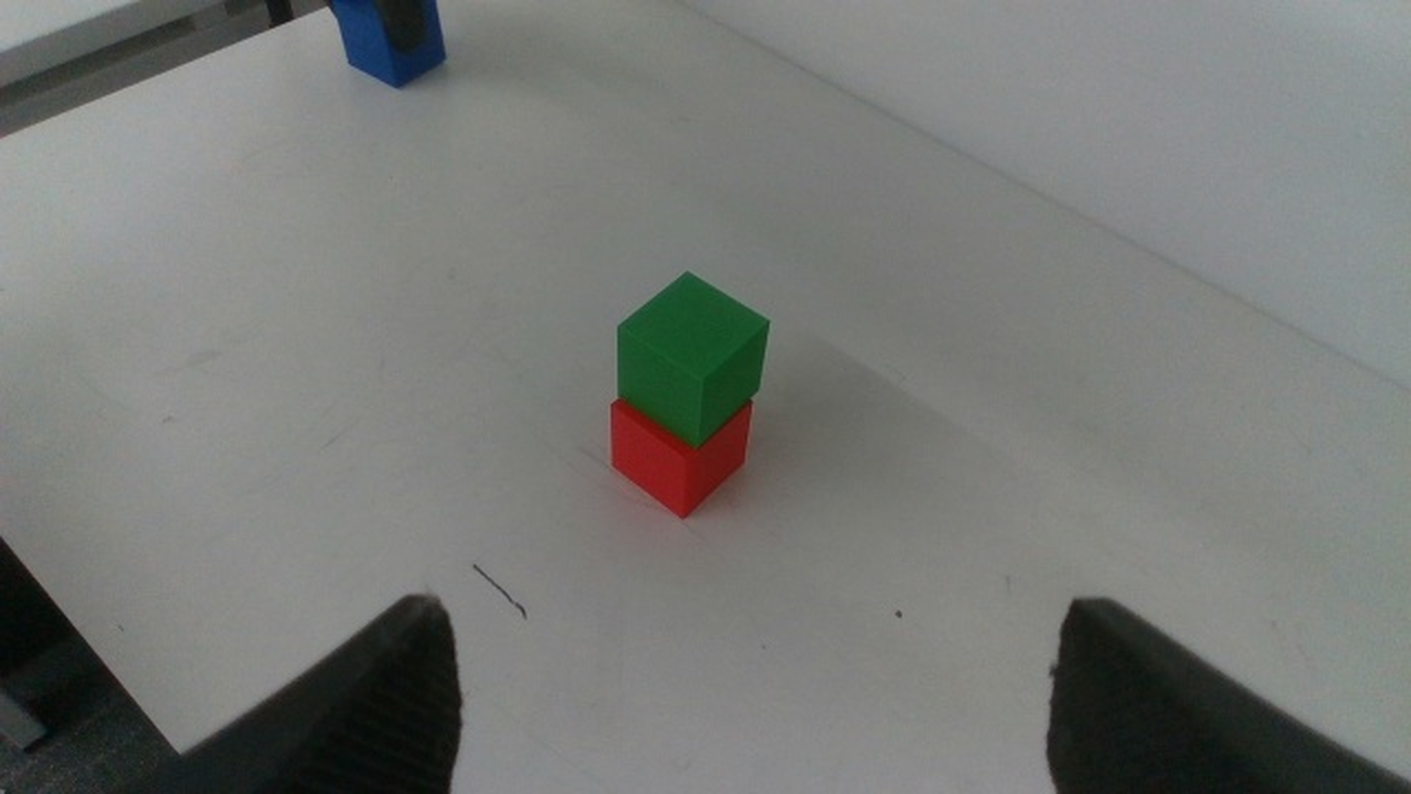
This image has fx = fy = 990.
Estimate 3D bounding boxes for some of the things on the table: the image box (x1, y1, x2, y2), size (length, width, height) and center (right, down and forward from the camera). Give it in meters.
1. red cube: [611, 399, 752, 518], [0.067, 0.033, 0.050], [-0.012, 0.033, 0.487] m

